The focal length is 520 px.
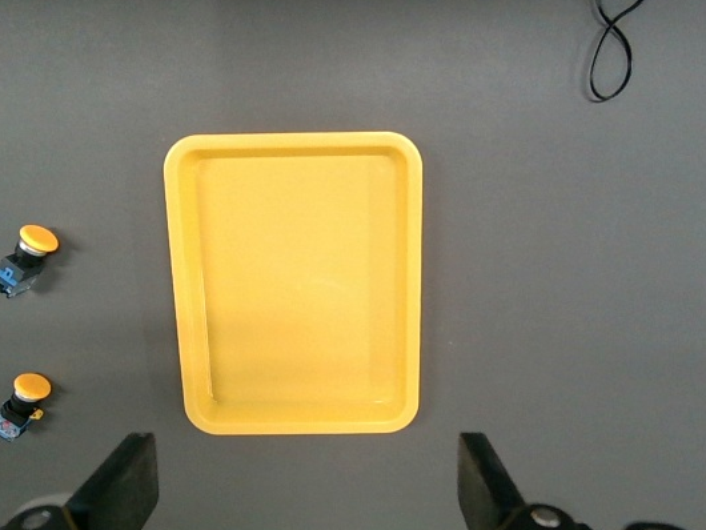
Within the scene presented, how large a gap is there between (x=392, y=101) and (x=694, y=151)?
0.327m

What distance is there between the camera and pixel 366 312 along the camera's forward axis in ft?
1.923

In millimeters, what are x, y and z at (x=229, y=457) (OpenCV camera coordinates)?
(-151, 236, 622)

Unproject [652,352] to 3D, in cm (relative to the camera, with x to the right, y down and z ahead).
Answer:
(34.6, 10.1, 60.6)

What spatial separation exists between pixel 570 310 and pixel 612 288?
52mm

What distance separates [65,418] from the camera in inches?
23.92

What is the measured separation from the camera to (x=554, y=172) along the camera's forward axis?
0.561 metres

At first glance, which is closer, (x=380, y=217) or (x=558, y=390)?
(x=380, y=217)

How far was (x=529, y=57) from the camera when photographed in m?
0.537

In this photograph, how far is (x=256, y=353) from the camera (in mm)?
594

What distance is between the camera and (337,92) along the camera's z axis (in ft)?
1.766

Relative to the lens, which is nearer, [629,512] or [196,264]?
[196,264]

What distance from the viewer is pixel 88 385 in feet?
1.966

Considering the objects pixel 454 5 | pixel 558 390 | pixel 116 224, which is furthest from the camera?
pixel 558 390

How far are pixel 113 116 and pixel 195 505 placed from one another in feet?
1.558

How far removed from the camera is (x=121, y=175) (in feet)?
1.804

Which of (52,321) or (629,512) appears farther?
(629,512)

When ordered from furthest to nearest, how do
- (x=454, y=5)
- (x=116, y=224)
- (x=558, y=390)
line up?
(x=558, y=390)
(x=116, y=224)
(x=454, y=5)

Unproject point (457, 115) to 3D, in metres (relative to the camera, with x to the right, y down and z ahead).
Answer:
(0.109, -0.157, 0.546)

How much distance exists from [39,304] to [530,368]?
575mm

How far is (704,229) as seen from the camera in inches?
22.76

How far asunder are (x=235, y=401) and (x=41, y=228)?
0.290m

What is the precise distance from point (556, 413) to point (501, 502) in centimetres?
56.0
